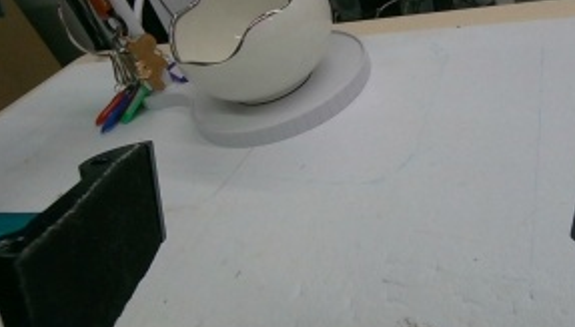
Seen from the camera, of point (499, 239) and point (223, 253) the further one is point (223, 253).
Looking at point (109, 135) and point (471, 259), the camera sits closer to point (471, 259).
Point (439, 145) lies at a distance from point (223, 265) of about 15 cm.
Measured from the camera, point (165, 33) is 152 cm away.
Point (499, 239) lies at a distance from point (165, 33) of about 150 cm.
Point (223, 265) appears at a camera distance of 26 cm.
The distance of point (471, 259) from point (223, 253) is about 14 cm.
